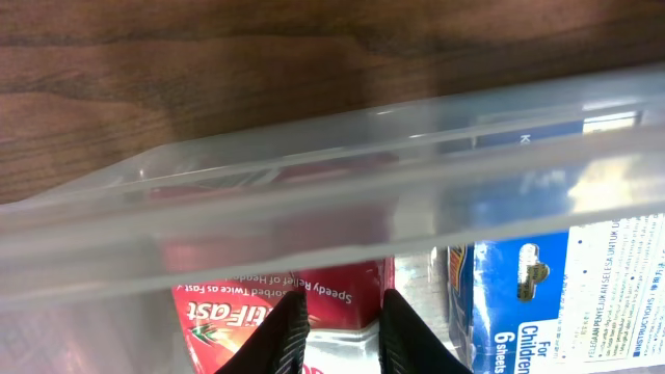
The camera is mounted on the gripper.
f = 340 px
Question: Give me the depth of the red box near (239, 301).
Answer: Around 9.8 cm.

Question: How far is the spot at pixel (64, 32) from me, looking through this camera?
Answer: Around 11.1 cm.

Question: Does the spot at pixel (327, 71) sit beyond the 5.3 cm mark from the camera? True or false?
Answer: True.

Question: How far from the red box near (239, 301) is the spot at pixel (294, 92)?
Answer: Around 7.0 cm.

